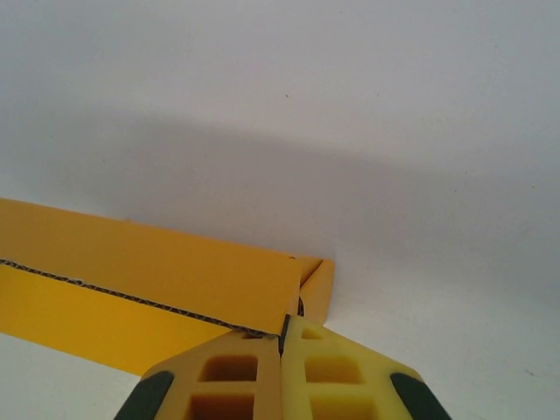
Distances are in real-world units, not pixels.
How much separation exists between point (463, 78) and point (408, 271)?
0.440ft

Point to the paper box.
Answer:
(157, 267)

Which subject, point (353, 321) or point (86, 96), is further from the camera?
point (86, 96)

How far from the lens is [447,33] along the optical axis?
9.25 inches

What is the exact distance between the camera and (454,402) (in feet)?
0.617

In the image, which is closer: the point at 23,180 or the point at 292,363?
the point at 292,363

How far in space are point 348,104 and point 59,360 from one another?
11.11 inches

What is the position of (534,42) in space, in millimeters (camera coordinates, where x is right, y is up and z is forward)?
(164, 109, 220)

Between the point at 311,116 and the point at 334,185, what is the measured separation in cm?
5.4

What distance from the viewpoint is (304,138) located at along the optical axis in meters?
0.243

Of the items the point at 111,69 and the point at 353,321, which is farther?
the point at 111,69

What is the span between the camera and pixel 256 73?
0.867 ft

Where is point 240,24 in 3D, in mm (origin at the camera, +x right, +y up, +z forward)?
(-34, 152, 278)

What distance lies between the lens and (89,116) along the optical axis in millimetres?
295

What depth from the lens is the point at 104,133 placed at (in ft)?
0.941

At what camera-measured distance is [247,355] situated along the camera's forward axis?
7.2 cm

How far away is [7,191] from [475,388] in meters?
0.384

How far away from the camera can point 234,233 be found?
0.240 meters
